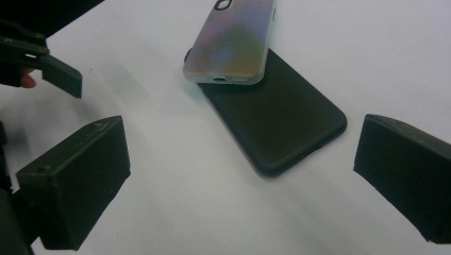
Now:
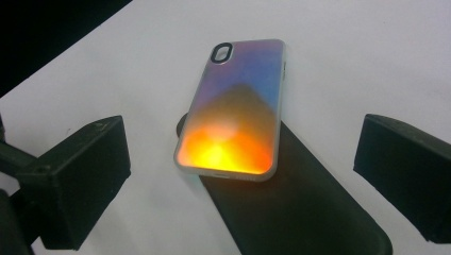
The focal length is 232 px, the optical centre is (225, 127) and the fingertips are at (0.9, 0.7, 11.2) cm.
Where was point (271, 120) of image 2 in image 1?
[261, 43]
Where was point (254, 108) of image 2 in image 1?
[247, 37]
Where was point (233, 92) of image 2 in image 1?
[231, 28]
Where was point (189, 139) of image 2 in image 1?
[195, 58]
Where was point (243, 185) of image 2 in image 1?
[237, 90]
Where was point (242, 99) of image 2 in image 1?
[238, 32]
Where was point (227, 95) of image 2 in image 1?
[226, 30]
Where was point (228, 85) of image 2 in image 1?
[227, 23]
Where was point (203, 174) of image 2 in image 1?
[205, 81]
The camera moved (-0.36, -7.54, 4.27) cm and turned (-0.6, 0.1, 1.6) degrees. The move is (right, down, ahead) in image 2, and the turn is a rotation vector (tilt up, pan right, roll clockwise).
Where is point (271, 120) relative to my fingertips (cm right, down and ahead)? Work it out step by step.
Match in image 1: (261, 43)
Lens distortion: small
With the camera's turn undone = (261, 43) rotated by (0.6, -0.1, -1.6) degrees = (258, 39)
Shift in y = 39 - 120 = -81 px
Pixels from centre = 39 - 127 = -88 px
Depth = (focal length * move down - pixels from centre * move ahead) / shift = (232 * (-7.54) - (-88) * 4.27) / (-81) = (-1749.28 - (-375.76)) / (-81) = -1373.52 / (-81) = 17.0 cm
Right of the camera = (x - centre x) * depth / focal length = (271 - 225) * 17.0 / 232 = 3.4 cm
Down from the camera = (y - centre y) * depth / focal length = (120 - 127) * 17.0 / 232 = -0.5 cm
From the fingertips = (right, down, depth) - fingertips = (3.4, -0.5, 17.0) - (0.9, 0.7, 11.2) = (2.5, -1.2, 5.8) cm
Would the fingertips close on that exact spot? no
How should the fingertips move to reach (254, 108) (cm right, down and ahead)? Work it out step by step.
Match in image 1: (247, 37)
Lens distortion: small
With the camera's turn undone = (247, 37) rotated by (0.6, -0.1, -1.6) degrees = (244, 34)
Shift in y = 34 - 108 = -74 px
Pixels from centre = 34 - 127 = -93 px
Depth = (focal length * move down - pixels from centre * move ahead) / shift = (232 * (-7.54) - (-93) * 4.27) / (-74) = (-1749.28 - (-397.11)) / (-74) = -1352.17 / (-74) = 18.3 cm
Right of the camera = (x - centre x) * depth / focal length = (254 - 225) * 18.3 / 232 = 2.3 cm
Down from the camera = (y - centre y) * depth / focal length = (108 - 127) * 18.3 / 232 = -1.5 cm
From the fingertips = (right, down, depth) - fingertips = (2.3, -1.5, 18.3) - (0.9, 0.7, 11.2) = (1.4, -2.2, 7.1) cm
Would the fingertips close on that exact spot? no
